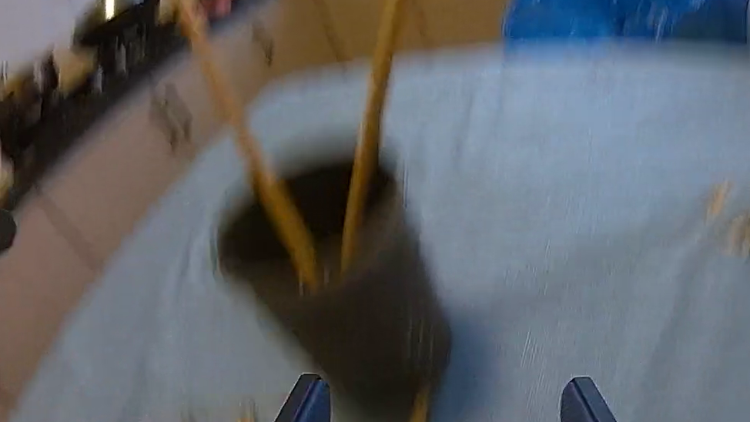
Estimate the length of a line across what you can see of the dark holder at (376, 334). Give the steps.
Real size: about 6.1 cm
Edges: (293, 334), (411, 227)
Size in pixels = sqrt((411 - 293)^2 + (334 - 227)^2) = 159 px
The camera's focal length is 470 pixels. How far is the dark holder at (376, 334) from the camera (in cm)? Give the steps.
Depth = focal length * real size / size in pixels = 470 * 6.1 / 159 = 18.0 cm
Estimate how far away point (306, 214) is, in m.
0.206
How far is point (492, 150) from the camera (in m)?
0.341
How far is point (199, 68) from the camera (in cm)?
107.2
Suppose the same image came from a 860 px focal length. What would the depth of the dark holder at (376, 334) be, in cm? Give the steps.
Depth = focal length * real size / size in pixels = 860 * 6.1 / 159 = 33.0 cm
